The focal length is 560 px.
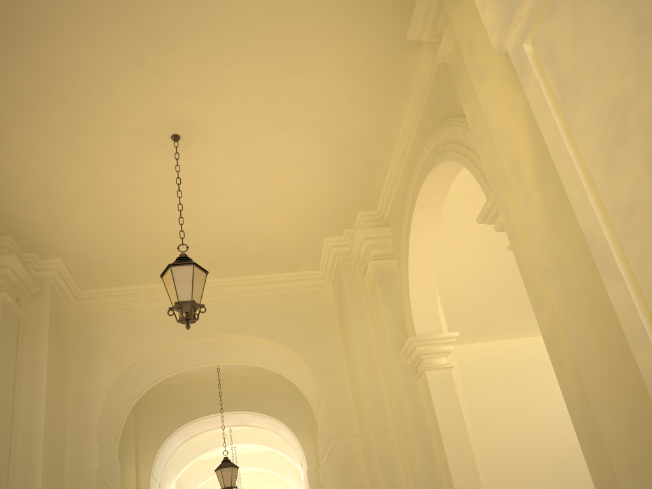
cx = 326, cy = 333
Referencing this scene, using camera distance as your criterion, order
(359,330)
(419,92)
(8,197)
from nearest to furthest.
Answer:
(419,92), (8,197), (359,330)

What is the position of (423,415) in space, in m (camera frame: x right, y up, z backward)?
(1.28, -1.08, -7.38)

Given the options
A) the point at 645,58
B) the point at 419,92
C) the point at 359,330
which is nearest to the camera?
the point at 645,58

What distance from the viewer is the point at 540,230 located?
3.21 meters

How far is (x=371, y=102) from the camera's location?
664cm

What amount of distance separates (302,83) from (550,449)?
444 inches

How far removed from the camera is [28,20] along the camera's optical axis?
5.09 m

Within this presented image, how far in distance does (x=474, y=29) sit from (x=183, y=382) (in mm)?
11379

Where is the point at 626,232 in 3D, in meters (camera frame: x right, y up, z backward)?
(1.01, 0.34, -1.88)

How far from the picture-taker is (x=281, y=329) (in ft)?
31.7

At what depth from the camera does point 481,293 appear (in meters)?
12.2

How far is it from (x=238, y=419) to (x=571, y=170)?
1273cm

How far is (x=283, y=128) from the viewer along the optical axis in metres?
6.78

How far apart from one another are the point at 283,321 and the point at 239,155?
11.0 feet

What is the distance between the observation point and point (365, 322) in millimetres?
8734

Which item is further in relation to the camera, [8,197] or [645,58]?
[8,197]

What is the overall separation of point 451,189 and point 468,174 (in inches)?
14.0

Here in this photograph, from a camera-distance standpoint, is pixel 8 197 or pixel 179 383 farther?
pixel 179 383

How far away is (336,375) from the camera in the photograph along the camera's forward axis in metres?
9.39

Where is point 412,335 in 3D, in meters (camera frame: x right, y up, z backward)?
(1.18, -0.02, -7.64)

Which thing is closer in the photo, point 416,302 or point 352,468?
point 416,302

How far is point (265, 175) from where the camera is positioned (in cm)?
750

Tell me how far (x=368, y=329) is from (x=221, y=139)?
355cm
